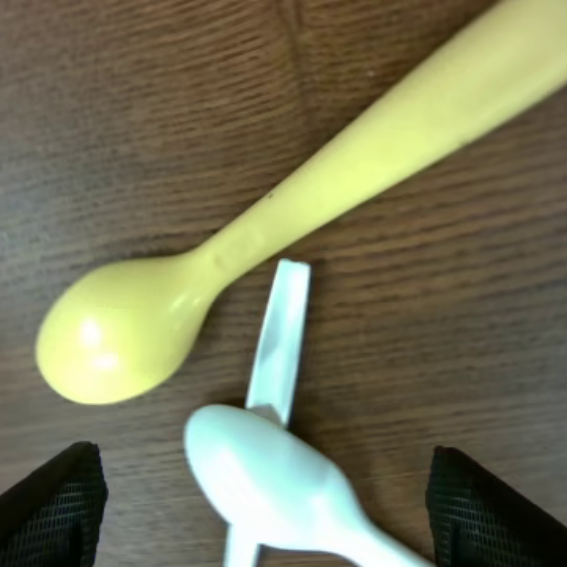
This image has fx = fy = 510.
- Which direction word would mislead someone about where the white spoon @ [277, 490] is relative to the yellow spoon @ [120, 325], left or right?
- Left
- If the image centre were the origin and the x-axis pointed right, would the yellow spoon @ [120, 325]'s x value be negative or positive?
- Negative
